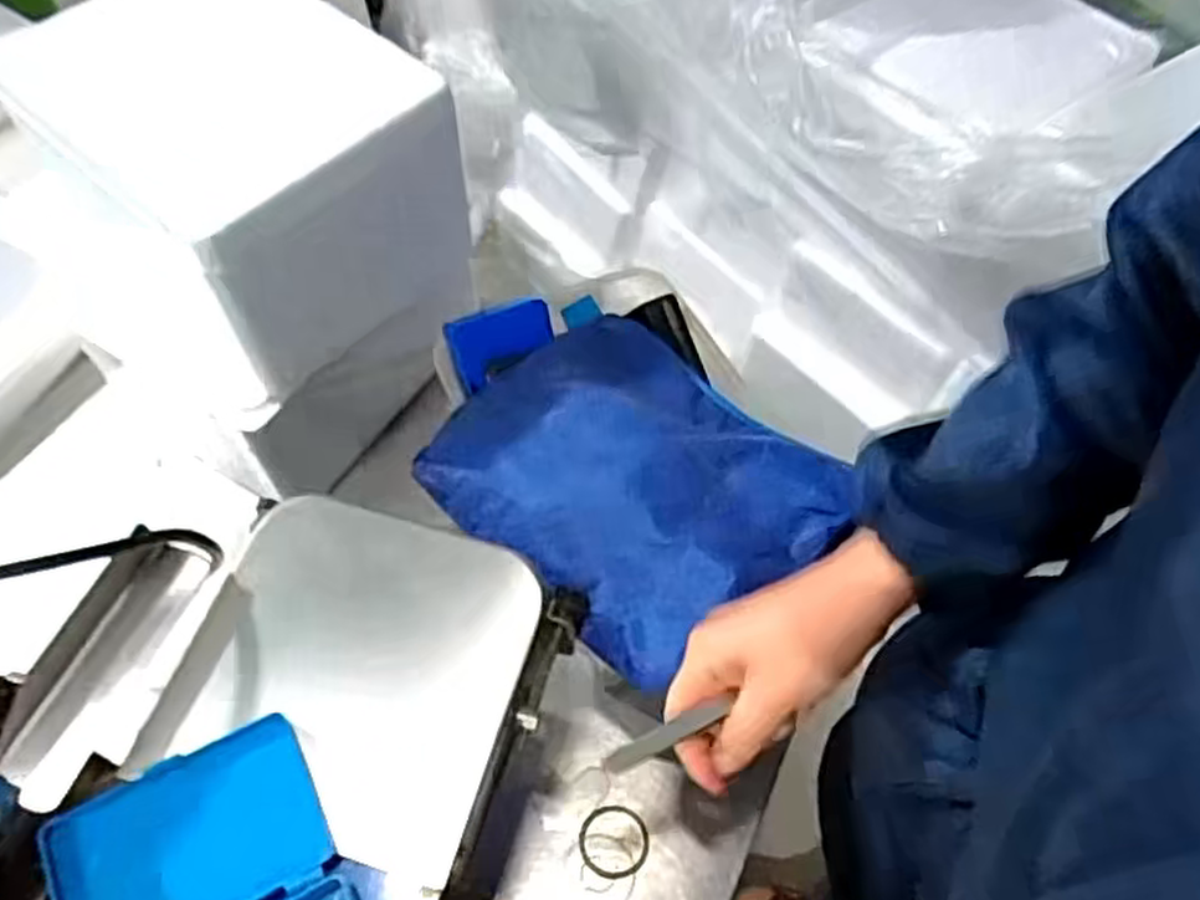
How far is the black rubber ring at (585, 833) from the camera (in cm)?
53.9
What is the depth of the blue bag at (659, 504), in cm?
52.8
